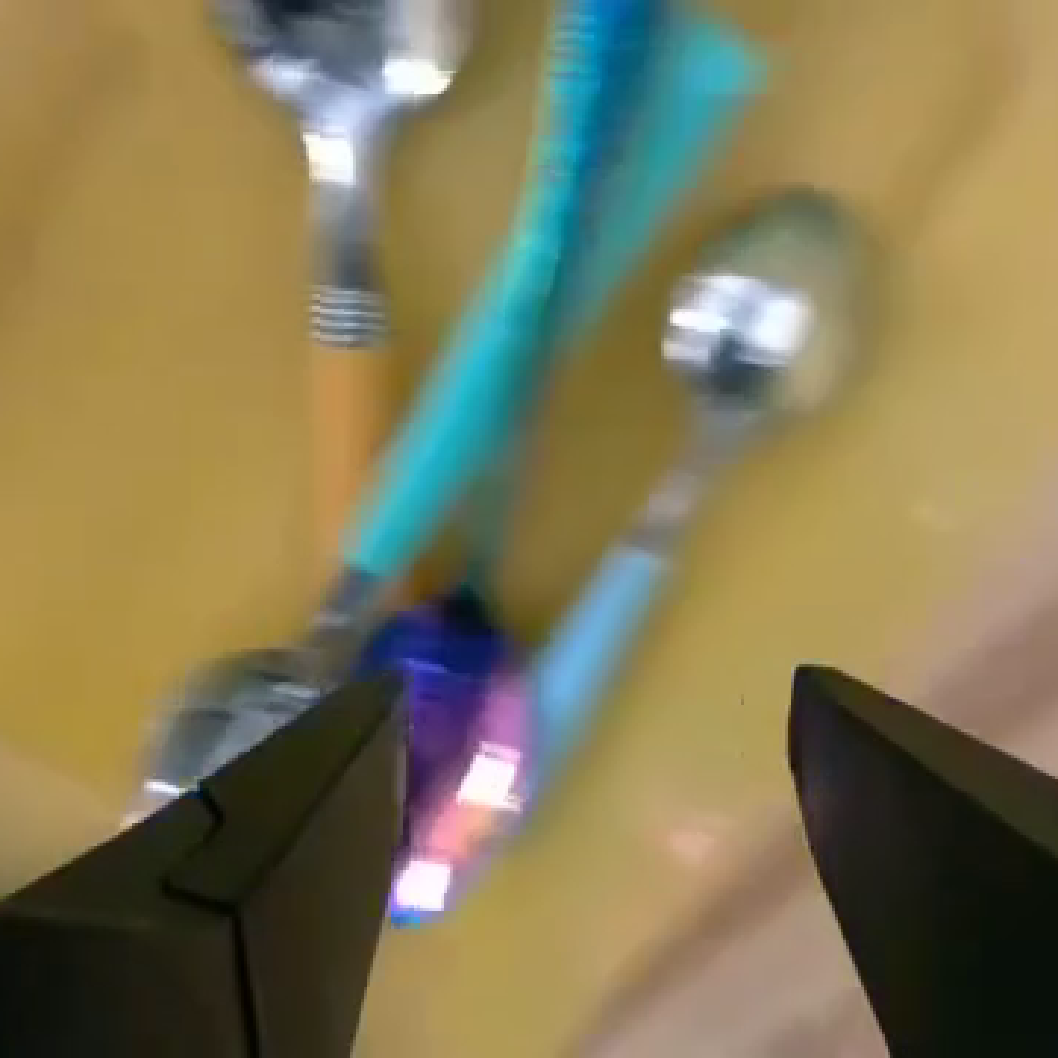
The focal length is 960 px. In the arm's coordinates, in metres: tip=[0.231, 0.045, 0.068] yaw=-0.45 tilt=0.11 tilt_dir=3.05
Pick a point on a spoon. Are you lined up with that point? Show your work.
Spoon: pixel (354, 60)
Spot straight below the gripper: (615, 475)
Offset right in the picture ~ -0.044 m
Offset up in the picture ~ 0.073 m
Picture right, in the arm's axes = (cos(yaw), sin(yaw)) = (cos(-0.45), sin(-0.45)) = (0.900, -0.435)
Picture up, in the arm's axes = (-sin(yaw), cos(yaw)) = (0.435, 0.900)
Move = offset right * picture right + offset up * picture up = -0.044 * (0.900, -0.435) + 0.073 * (0.435, 0.900) = (-0.008, 0.085) m
Target = tip + move = (0.231, 0.045) + (-0.008, 0.085) = (0.223, 0.130) m
Length of the move = sqrt((-0.008)**2 + 0.085**2) = 0.085 m
Lined up (within 0.02 m)? 0.085 >= 0.02, so no
